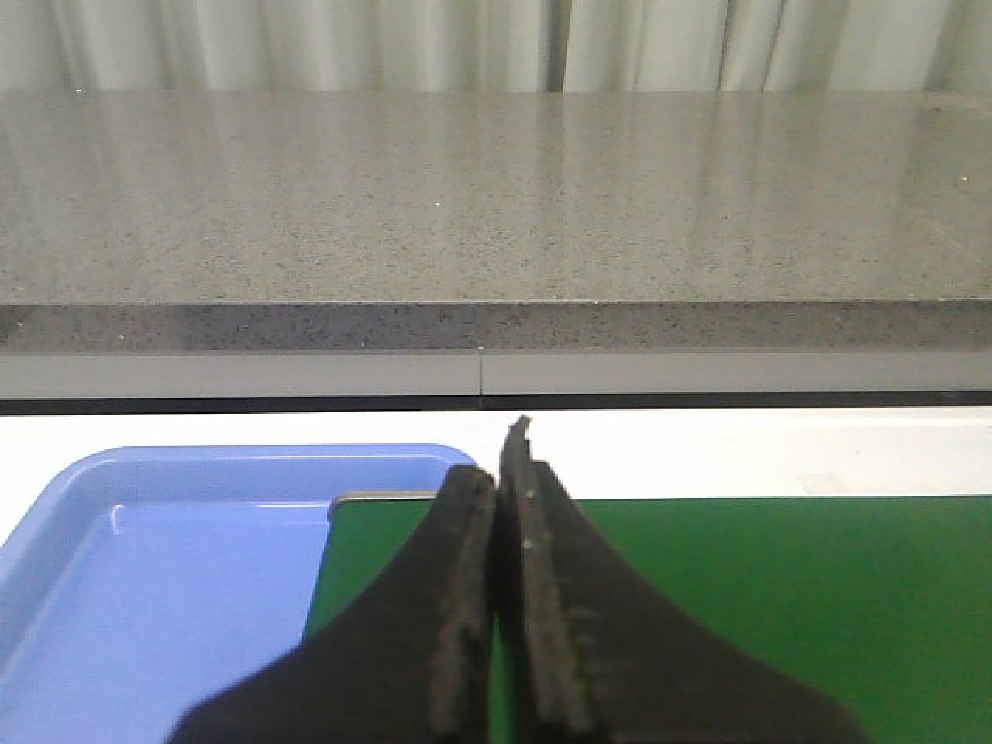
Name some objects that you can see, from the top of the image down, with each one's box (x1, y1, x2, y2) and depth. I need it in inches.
blue plastic tray: [0, 445, 471, 744], 17.0 in
green board: [307, 496, 992, 744], 13.3 in

